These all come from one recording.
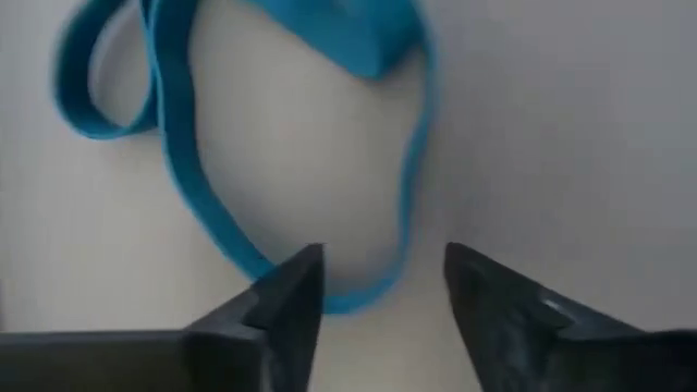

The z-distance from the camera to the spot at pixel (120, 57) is 12.4 cm.
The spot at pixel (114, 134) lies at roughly 11.9 cm from the camera.
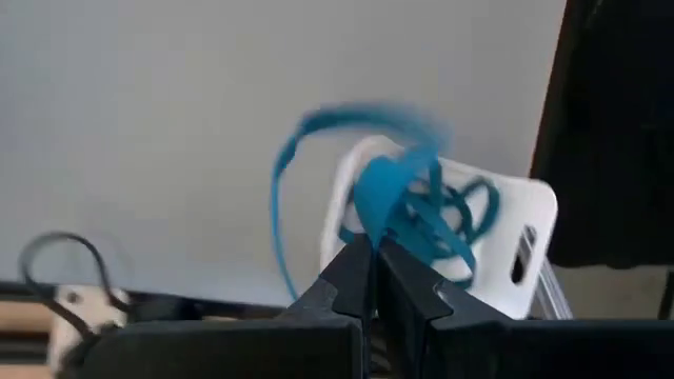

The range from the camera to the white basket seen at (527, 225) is 35.9 cm.
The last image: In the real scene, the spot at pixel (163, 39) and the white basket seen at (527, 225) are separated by 39.7 cm, point to point.
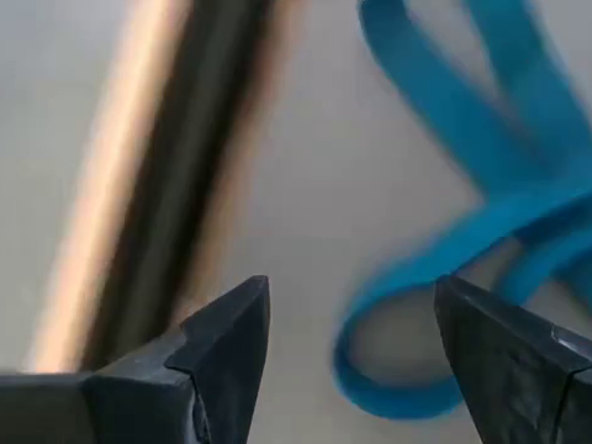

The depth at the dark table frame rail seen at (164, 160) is 11.7 cm.
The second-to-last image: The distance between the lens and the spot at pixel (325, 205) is 34.4 cm.
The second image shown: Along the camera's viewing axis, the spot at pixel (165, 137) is 30.7 cm out.
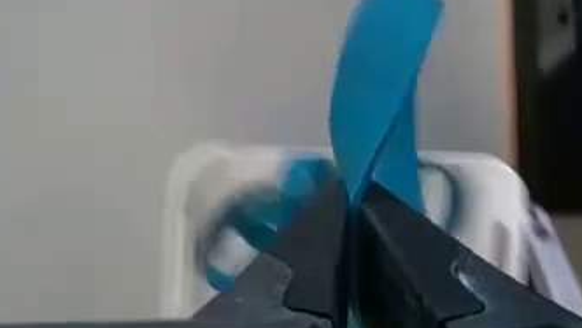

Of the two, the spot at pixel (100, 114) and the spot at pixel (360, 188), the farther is the spot at pixel (100, 114).
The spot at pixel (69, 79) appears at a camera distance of 37.3 cm.
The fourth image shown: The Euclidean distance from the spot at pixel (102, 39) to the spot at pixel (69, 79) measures 3.5 cm.
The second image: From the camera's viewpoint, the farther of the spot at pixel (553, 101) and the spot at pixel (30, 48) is the spot at pixel (553, 101).
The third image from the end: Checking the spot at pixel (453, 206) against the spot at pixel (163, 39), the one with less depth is the spot at pixel (163, 39).
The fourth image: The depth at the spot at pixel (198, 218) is 38.9 cm.
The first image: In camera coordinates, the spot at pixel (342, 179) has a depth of 12.0 cm.
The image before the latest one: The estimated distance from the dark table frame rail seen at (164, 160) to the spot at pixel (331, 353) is 7.6 cm.
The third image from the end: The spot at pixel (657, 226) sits 59.1 cm from the camera.
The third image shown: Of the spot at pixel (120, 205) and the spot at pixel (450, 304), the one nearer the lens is the spot at pixel (450, 304).
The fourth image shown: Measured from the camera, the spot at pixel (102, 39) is 37.3 cm away.
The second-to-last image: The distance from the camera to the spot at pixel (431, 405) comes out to 11.5 cm.
